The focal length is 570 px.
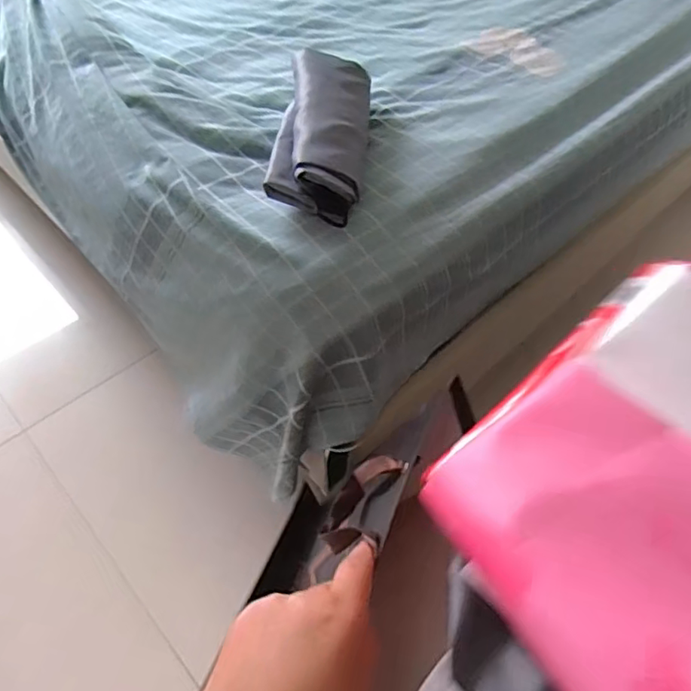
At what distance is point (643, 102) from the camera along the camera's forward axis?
2.677 ft

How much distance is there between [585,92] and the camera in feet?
2.60

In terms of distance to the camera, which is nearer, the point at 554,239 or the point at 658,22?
the point at 554,239

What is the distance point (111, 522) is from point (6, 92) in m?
0.66

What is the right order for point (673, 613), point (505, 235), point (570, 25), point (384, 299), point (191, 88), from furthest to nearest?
1. point (570, 25)
2. point (191, 88)
3. point (505, 235)
4. point (384, 299)
5. point (673, 613)

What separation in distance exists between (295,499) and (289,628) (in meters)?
0.40

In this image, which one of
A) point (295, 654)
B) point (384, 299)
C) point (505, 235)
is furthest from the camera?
point (505, 235)

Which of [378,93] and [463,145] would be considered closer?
[463,145]

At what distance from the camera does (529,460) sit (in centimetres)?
31.0

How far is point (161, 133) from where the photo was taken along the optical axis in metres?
0.67

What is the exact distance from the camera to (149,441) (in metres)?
0.99

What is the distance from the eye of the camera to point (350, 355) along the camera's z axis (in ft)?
1.98

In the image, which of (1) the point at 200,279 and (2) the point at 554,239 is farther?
(2) the point at 554,239

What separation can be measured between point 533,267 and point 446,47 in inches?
14.60

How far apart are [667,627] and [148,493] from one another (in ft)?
2.81

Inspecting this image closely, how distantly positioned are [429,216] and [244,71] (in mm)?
393

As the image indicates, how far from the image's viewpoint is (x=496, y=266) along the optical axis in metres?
0.70

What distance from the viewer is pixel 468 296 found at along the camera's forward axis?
2.278ft

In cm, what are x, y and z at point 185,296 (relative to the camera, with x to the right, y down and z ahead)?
(-18.0, -5.6, 64.6)

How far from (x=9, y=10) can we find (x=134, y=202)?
1.479 ft

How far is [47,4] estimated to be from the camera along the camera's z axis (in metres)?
0.78

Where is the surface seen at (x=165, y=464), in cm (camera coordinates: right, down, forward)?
(-30.6, 20.2, 98.0)

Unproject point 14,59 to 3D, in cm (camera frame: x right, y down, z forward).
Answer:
(-46.9, -40.5, 80.1)
